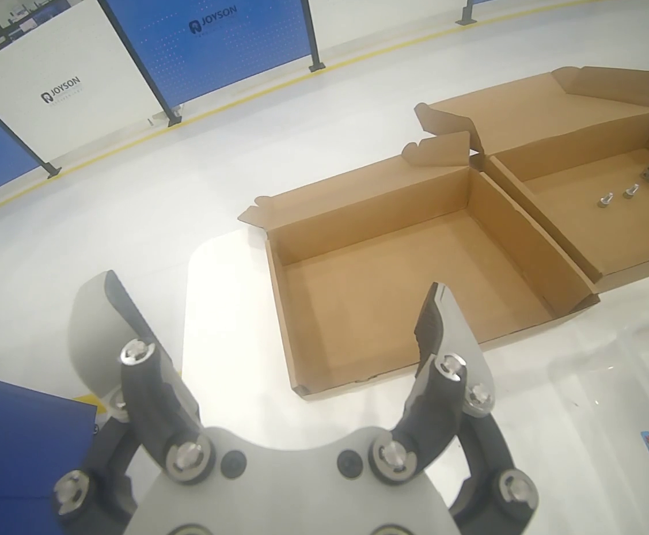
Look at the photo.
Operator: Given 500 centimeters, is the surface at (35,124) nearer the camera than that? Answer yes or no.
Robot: Yes
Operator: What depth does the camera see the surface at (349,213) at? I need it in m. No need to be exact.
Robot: 0.41 meters
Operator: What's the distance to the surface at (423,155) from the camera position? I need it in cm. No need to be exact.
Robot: 54 centimeters
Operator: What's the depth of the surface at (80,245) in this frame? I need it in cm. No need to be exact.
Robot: 185 centimeters
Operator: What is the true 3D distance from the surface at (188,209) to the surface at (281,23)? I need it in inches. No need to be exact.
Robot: 77 inches
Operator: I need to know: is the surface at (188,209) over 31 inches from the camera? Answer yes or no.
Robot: Yes
